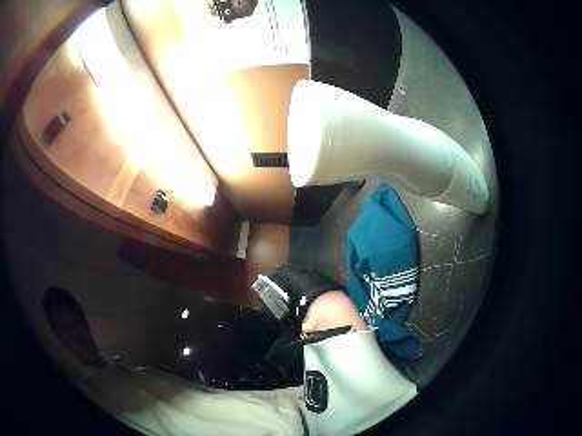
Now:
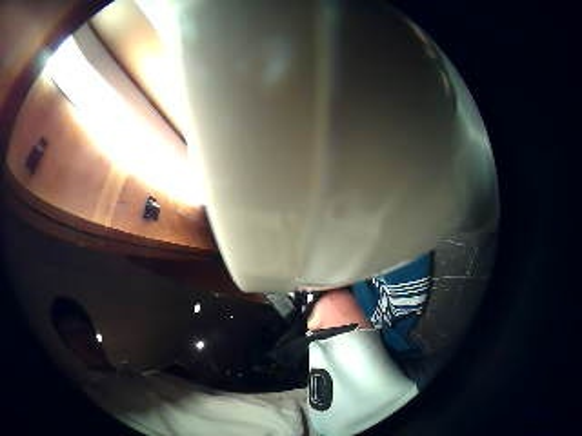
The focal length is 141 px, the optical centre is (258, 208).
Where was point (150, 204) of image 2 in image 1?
[159, 196]
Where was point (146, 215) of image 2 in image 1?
[155, 206]
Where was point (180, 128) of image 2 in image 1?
[193, 130]
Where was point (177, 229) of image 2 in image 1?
[181, 225]
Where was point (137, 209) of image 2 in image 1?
[147, 199]
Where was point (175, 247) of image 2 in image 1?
[180, 241]
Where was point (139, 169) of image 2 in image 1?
[153, 163]
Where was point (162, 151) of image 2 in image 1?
[175, 150]
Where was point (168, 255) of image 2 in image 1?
[172, 247]
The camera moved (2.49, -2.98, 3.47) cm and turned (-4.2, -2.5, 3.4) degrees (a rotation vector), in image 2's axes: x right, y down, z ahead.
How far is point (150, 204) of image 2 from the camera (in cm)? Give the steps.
Match in image 1: (159, 196)
Lens distortion: too large to triangulate
Depth by eye ≈ 31.2 cm
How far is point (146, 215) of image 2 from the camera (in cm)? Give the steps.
Match in image 1: (155, 206)
Lens distortion: too large to triangulate
Depth by eye ≈ 30.0 cm
